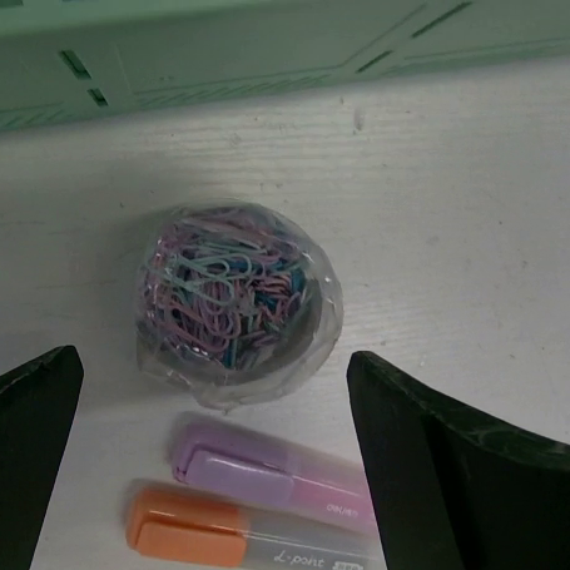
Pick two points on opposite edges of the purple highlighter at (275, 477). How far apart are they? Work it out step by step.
Actual span ≈ 2.7 cm
Opposite edges: (266, 509), (287, 441)
Apparent span = sqrt((287 - 266)^2 + (509 - 441)^2) = 71 px
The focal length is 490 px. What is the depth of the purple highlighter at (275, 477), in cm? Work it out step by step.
Distance = focal length * actual span / apparent span = 490 * 2.7 / 71 = 18.6 cm
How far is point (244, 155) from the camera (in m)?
0.171
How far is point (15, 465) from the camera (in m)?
0.107
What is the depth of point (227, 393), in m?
0.152
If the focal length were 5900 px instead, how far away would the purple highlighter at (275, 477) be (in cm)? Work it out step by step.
Distance = focal length * actual span / apparent span = 5900 * 2.7 / 71 = 224.4 cm
